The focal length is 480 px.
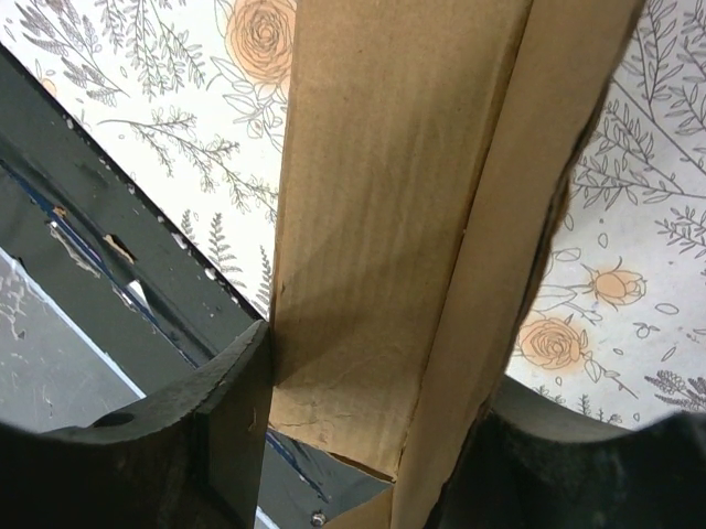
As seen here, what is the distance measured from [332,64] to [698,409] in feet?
0.72

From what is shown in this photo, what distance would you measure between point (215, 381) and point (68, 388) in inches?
13.09

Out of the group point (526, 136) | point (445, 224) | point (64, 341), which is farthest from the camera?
point (64, 341)

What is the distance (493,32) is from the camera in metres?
0.09

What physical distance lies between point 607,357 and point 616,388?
0.02 metres

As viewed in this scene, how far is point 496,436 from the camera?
67 millimetres

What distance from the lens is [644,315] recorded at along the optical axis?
0.659ft

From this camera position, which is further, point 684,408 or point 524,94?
point 684,408

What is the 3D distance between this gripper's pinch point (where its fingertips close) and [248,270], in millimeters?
125

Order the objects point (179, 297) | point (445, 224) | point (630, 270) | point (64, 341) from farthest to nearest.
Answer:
point (64, 341)
point (179, 297)
point (630, 270)
point (445, 224)

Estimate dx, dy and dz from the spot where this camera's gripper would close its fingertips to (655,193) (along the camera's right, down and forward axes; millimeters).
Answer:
(118, -47, 33)

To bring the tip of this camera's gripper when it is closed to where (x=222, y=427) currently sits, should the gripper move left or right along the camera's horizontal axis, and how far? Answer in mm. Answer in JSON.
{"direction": "left", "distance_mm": 21}

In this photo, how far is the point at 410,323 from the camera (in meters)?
0.12

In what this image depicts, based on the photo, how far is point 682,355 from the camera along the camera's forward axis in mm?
202

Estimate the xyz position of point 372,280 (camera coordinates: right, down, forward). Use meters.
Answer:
(0.005, 0.004, 0.113)

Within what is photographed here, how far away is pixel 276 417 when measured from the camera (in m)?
0.14

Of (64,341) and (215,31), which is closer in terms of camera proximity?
(215,31)

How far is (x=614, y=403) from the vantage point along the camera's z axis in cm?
22.0

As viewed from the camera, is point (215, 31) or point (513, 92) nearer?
point (513, 92)

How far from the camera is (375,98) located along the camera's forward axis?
9.7 centimetres

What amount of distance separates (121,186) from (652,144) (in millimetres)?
257

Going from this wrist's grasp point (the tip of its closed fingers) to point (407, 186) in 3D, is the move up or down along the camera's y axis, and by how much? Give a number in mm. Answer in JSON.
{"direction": "up", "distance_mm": 36}

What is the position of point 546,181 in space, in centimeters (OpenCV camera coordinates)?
(2.6, -1.1, 6.5)

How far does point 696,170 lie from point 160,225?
0.25 meters

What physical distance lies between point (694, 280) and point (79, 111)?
12.03 inches

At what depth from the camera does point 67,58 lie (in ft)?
0.81

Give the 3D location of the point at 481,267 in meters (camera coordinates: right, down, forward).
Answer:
(0.024, 0.001, 0.088)
